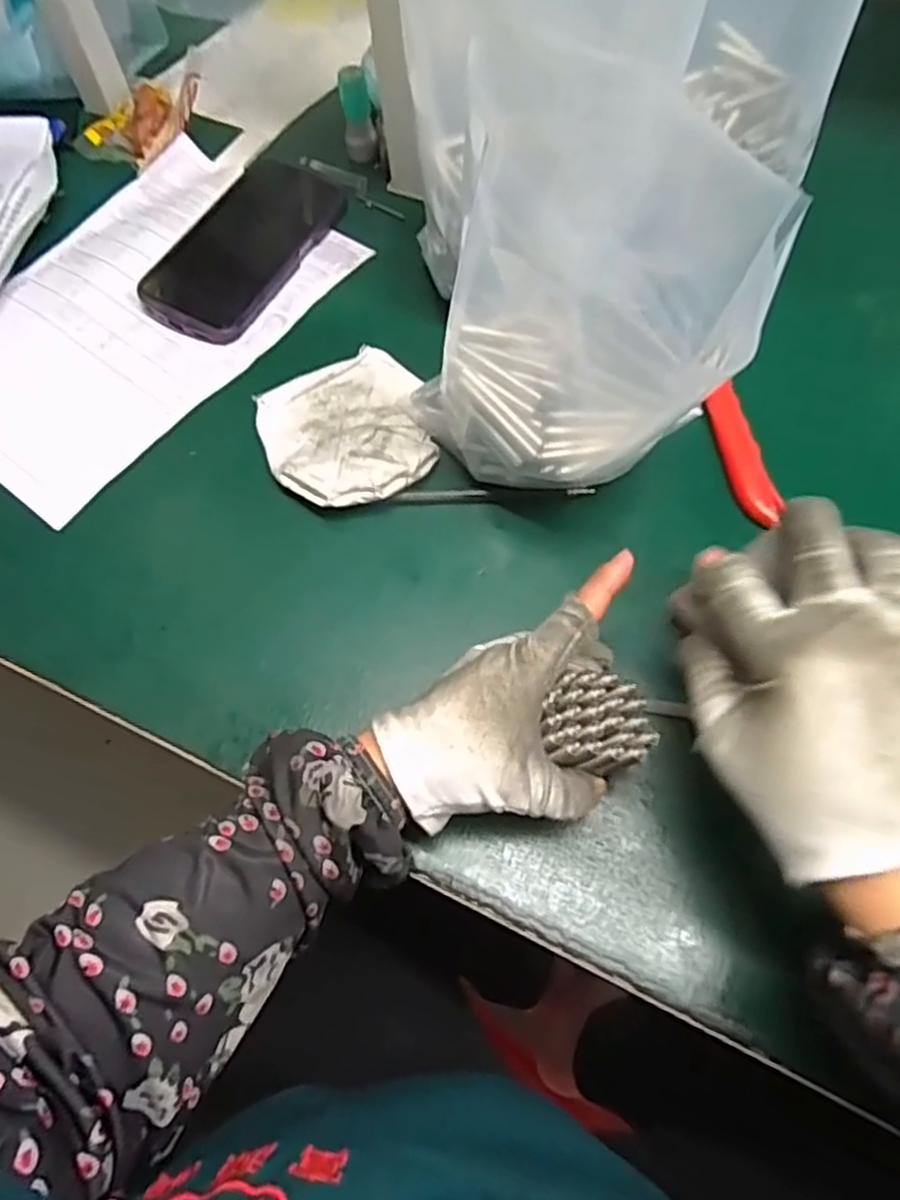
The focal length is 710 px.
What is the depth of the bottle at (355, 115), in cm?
54.8
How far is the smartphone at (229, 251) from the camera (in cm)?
51.2
